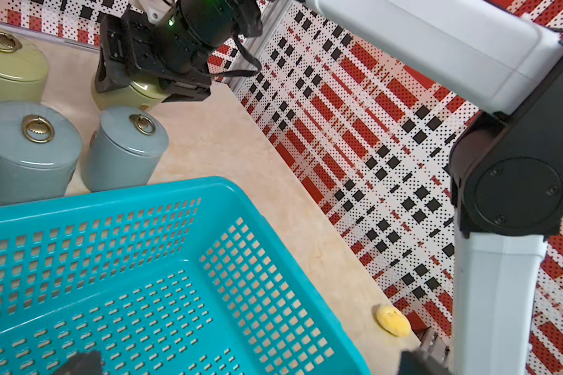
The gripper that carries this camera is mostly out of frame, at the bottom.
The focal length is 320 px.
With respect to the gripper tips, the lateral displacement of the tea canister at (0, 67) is 24.4 cm to the left.
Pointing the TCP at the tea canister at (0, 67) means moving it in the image up.
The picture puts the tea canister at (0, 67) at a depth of 31.7 cm.
